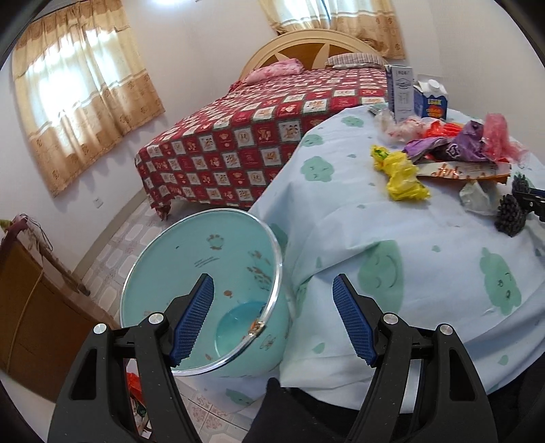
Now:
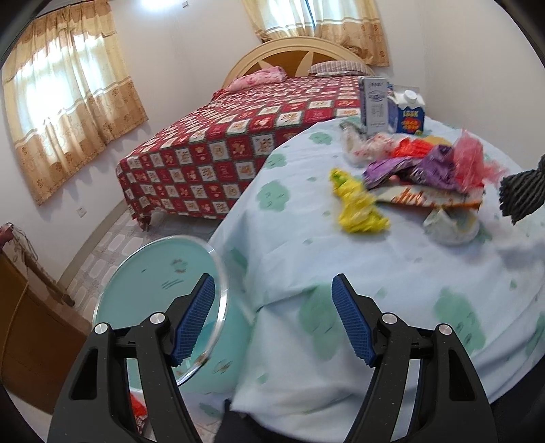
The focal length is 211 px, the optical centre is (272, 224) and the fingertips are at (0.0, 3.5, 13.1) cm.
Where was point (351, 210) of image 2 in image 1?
[399, 178]
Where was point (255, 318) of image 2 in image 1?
[302, 289]
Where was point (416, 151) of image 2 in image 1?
[446, 132]
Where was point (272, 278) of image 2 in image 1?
[329, 242]
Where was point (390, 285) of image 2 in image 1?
[441, 242]
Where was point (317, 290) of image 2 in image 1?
[379, 247]
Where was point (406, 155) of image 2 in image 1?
[438, 136]
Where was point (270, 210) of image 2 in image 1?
[318, 181]
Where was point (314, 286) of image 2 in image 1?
[376, 244]
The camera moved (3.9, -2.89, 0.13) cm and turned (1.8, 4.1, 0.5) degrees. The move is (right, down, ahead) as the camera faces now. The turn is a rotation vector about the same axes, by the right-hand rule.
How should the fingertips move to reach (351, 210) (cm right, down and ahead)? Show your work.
In image 1: (399, 178)
Lens distortion: too large to triangulate
Estimated depth ≈ 18.9 cm
Right of the camera ≈ 7.4 cm
Down from the camera ≈ -1.3 cm
Offset = (right, down, depth) - fingertips = (7.4, -1.3, 18.9) - (0.0, 3.5, 13.1) = (7.4, -4.8, 5.8) cm
Would closing now pinch that exact spot? no
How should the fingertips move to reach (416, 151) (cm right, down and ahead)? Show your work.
In image 1: (446, 132)
Lens distortion: too large to triangulate
Estimated depth ≈ 21.2 cm
Right of the camera ≈ 18.4 cm
Down from the camera ≈ -9.4 cm
Offset = (right, down, depth) - fingertips = (18.4, -9.4, 21.2) - (0.0, 3.5, 13.1) = (18.4, -12.9, 8.1) cm
Would closing now pinch that exact spot? no
